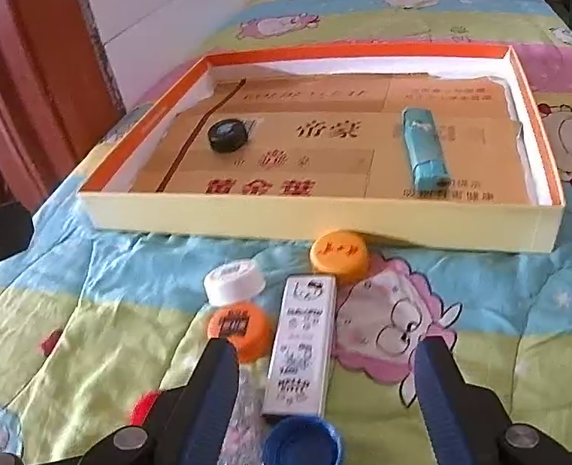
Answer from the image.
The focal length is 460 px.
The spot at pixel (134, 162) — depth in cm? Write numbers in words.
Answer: Thirty-five centimetres
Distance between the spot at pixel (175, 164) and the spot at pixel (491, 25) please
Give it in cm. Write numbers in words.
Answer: Forty-two centimetres
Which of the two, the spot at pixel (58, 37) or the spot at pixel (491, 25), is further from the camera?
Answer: The spot at pixel (491, 25)
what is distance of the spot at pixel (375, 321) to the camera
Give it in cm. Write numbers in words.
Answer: Twenty-two centimetres
